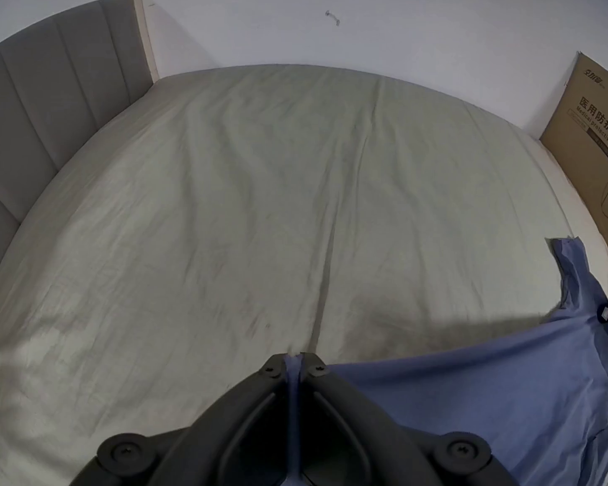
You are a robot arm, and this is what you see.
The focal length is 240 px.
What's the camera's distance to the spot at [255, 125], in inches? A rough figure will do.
14 inches.

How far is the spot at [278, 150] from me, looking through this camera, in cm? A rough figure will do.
30 centimetres.

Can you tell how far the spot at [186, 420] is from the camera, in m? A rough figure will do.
0.13 metres.

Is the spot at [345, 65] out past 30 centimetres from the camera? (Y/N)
Y.

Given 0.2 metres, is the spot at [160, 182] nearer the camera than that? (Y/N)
N.

